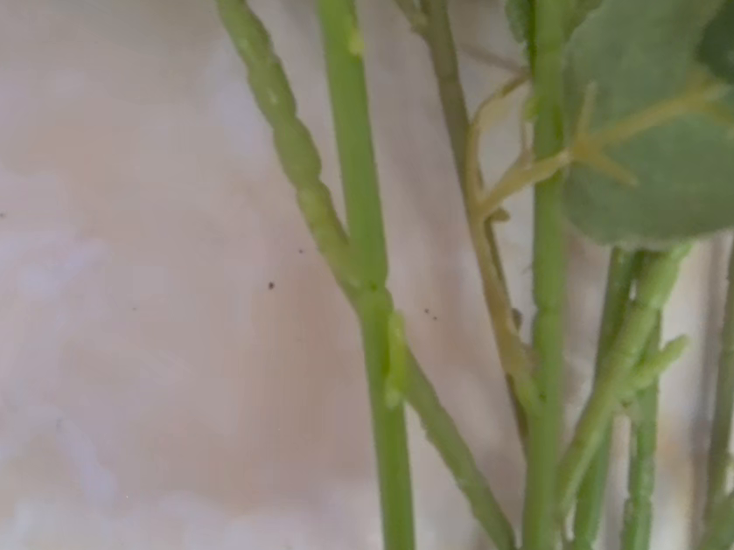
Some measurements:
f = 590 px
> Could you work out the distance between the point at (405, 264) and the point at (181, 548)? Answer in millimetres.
65
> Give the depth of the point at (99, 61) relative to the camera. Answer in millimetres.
108
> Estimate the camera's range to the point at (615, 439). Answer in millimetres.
119
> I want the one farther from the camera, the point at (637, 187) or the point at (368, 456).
point at (368, 456)
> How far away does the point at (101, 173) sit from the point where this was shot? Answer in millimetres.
108
